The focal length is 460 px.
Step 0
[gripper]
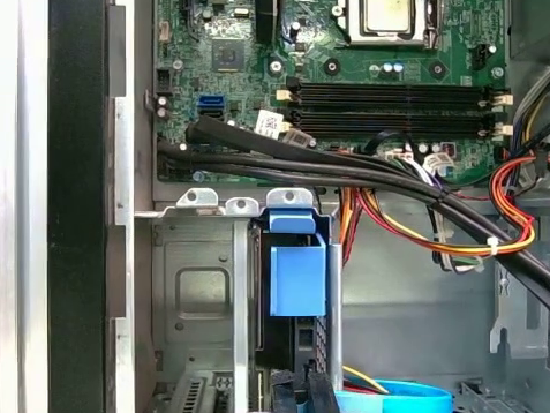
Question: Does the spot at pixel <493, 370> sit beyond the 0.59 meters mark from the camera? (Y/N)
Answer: N

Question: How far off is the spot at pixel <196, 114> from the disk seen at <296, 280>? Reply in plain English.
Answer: My estimate is 0.175 meters.

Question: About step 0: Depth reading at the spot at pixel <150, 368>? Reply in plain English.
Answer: Maybe 0.290 meters.

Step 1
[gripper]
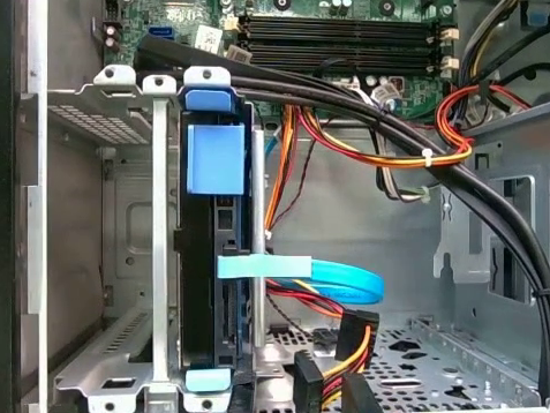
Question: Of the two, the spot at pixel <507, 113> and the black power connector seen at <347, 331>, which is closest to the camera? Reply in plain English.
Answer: Pretty sure it's the black power connector seen at <347, 331>.

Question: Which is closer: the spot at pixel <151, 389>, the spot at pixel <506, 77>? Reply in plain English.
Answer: The closer one is the spot at pixel <151, 389>.

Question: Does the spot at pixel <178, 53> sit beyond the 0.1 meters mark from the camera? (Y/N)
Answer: Y

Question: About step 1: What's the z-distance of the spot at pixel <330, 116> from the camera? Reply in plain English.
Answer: It's 0.324 meters away.

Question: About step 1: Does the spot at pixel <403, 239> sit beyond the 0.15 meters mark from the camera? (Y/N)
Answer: Y

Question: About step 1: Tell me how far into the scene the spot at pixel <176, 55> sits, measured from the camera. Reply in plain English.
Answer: The depth is 0.245 meters.

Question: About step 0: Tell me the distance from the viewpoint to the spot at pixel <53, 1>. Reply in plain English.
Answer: Estimated at 0.149 meters.

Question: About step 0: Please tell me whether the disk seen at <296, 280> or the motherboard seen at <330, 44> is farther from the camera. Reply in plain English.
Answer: The motherboard is deeper.

